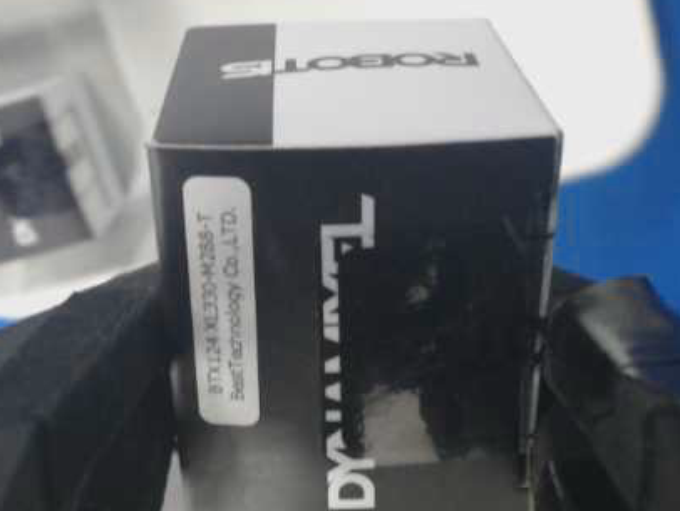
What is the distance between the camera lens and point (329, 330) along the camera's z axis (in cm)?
12.8

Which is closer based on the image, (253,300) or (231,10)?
(253,300)

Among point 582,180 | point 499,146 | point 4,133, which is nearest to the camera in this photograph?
point 499,146

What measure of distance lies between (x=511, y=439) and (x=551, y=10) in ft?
1.030

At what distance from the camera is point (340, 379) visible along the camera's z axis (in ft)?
0.432

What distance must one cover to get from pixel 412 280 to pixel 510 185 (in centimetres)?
1.6

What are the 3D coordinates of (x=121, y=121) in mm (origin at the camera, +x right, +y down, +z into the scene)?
(-89, -55, 442)

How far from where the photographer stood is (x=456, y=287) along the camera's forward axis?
12.6cm

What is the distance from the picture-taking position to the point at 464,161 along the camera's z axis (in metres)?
0.119

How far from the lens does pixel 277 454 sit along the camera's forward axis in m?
0.137

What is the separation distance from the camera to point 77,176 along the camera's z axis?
0.405 m

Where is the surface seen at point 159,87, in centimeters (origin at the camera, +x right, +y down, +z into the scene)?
(-7.3, -6.8, 43.8)

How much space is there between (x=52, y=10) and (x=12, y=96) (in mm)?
51

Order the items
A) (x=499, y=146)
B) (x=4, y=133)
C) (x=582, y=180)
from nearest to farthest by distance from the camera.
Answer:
(x=499, y=146) → (x=4, y=133) → (x=582, y=180)

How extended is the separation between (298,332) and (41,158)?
29.2 centimetres

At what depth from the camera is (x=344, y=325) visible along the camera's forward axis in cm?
12.8

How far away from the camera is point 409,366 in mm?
131

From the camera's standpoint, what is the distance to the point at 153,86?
1.435ft

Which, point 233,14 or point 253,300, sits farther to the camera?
point 233,14

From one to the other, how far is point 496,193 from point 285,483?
0.155ft

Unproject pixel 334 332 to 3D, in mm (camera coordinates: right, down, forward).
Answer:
(-1, 9, 129)

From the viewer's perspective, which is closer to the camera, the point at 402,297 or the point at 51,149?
the point at 402,297

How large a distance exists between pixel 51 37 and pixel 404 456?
13.31 inches
